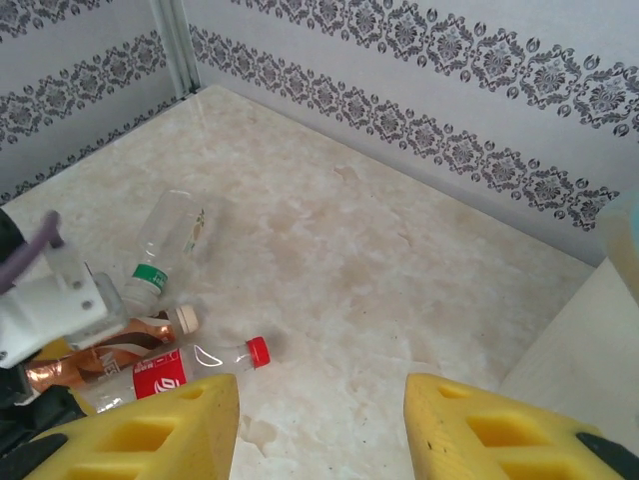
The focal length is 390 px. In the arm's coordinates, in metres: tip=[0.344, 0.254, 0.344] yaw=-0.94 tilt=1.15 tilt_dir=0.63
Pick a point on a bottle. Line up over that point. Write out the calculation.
Bottle: at (167, 237)
Going straight down, the gripper lands: below the image
Offset right in the image ≈ -0.189 m
Offset up in the image ≈ 0.288 m
Image right, in the arm's axes = (cos(yaw), sin(yaw)) = (cos(-0.94), sin(-0.94)) = (0.590, -0.808)
Image up, in the arm's axes = (-sin(yaw), cos(yaw)) = (0.808, 0.590)
Move = offset right * image right + offset up * image up = -0.189 * (0.590, -0.808) + 0.288 * (0.808, 0.590) = (0.121, 0.323) m
Goal = tip + move = (0.344, 0.254) + (0.121, 0.323) = (0.465, 0.577) m
Distance to move = sqrt(0.121^2 + 0.323^2) = 0.345 m
Already lined up (within 0.02 m)? 0.345 >= 0.02, so no
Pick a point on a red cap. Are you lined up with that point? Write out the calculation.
Red cap: at (258, 349)
Going straight down, the gripper lands: below the image
Offset right in the image ≈ -0.063 m
Offset up in the image ≈ 0.145 m
Image right, in the arm's axes = (cos(yaw), sin(yaw)) = (cos(-0.94), sin(-0.94)) = (0.590, -0.808)
Image up, in the arm's axes = (-sin(yaw), cos(yaw)) = (0.808, 0.590)
Move = offset right * image right + offset up * image up = -0.063 * (0.590, -0.808) + 0.145 * (0.808, 0.590) = (0.080, 0.136) m
Goal = tip + move = (0.344, 0.254) + (0.080, 0.136) = (0.424, 0.390) m
Distance to move = sqrt(0.080^2 + 0.136^2) = 0.158 m
Lined up (within 0.02 m)? 0.158 >= 0.02, so no
